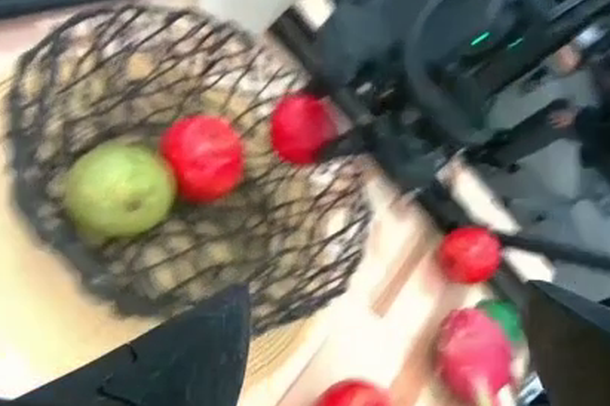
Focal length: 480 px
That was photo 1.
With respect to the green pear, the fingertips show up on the right side of the frame.
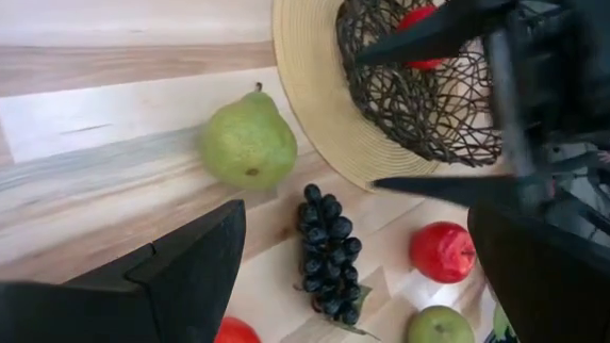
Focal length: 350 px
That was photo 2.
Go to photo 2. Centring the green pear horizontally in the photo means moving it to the left.
